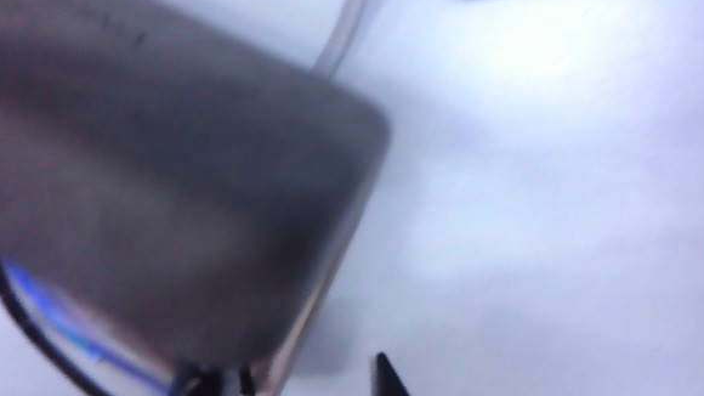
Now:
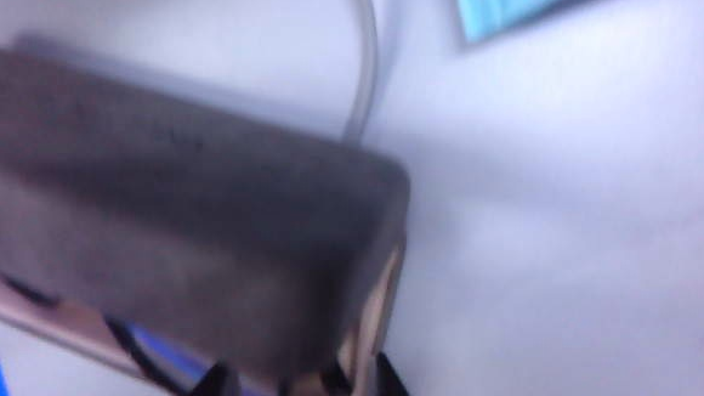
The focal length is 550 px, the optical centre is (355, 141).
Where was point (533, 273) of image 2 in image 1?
[492, 251]
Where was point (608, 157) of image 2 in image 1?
[598, 142]
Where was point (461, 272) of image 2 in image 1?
[417, 238]
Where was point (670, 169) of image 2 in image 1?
[658, 166]
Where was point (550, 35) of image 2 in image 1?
out of view
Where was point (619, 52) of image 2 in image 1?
[636, 31]
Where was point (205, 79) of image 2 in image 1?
out of view
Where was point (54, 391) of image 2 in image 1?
out of view
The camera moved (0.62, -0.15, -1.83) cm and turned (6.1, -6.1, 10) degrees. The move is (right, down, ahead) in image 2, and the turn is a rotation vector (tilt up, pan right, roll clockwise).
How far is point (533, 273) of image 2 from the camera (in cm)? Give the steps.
In image 1: (492, 251)
Lens distortion: small
Without the rotation = (492, 251) rotated by (-6.1, 6.1, -10) degrees = (584, 286)
Shift in x = 584 − 533 = 51 px
Pixels from centre = 584 − 355 = 229 px
Depth = (focal length × move right − pixels from centre × move ahead) / shift = (550 × 0.62 − 229 × (-1.83)) / 51 = (341 − (-419.07)) / 51 = 760.07 / 51 = 14.9 cm
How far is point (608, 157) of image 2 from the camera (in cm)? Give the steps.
In image 1: (598, 142)
Lens distortion: small
Without the rotation = (598, 142) rotated by (-6.1, 6.1, -10) degrees = (673, 152)
Shift in x = 673 − 608 = 65 px
Pixels from centre = 673 − 355 = 318 px
Depth = (focal length × move right − pixels from centre × move ahead) / shift = (550 × 0.62 − 318 × (-1.83)) / 65 = (341 − (-581.94)) / 65 = 922.94 / 65 = 14.2 cm
